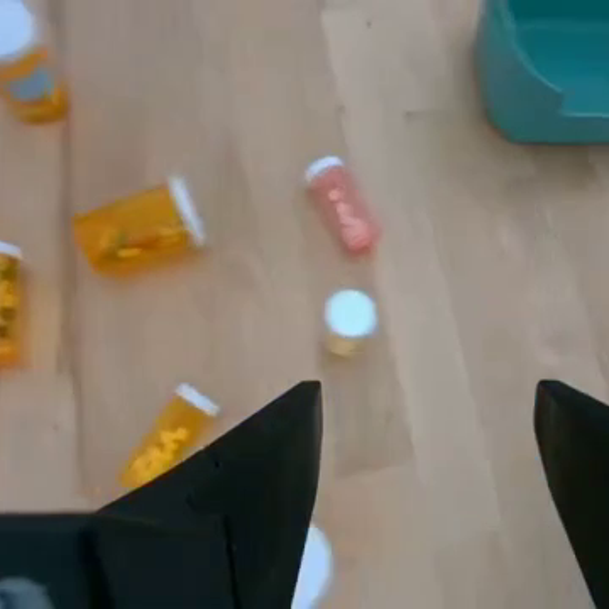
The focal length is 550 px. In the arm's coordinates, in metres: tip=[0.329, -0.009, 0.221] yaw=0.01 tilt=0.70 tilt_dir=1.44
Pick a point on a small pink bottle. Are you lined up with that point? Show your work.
Small pink bottle: at (339, 202)
Going straight down, the gripper lands at: (349, 465)
Gap right in the image ≈ -0.009 m
Gap up in the image ≈ 0.173 m
Image right, in the arm's axes = (cos(yaw), sin(yaw)) = (cos(0.01), sin(0.01)) = (1.000, 0.010)
Image up, in the arm's axes = (-sin(yaw), cos(yaw)) = (-0.010, 1.000)
Move = gap right × image right + gap up × image up = -0.009 × (1.000, 0.010) + 0.173 × (-0.010, 1.000) = (-0.011, 0.173) m
Target = tip + move = (0.329, -0.009) + (-0.011, 0.173) = (0.318, 0.164) m
Length of the move = √((-0.011)² + 0.173²) = 0.173 m
Lined up (within 0.02 m)? 0.173 ≥ 0.02, so no
